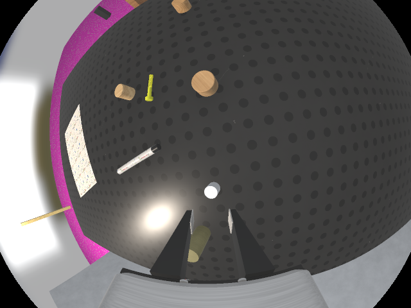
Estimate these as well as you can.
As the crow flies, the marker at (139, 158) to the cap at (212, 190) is 15cm.
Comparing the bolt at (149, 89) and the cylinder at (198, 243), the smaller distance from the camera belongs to the cylinder.
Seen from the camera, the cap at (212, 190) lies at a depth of 20cm.
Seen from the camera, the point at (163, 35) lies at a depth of 22cm.
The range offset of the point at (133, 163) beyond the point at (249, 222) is 5cm.
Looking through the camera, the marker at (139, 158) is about 25cm away.
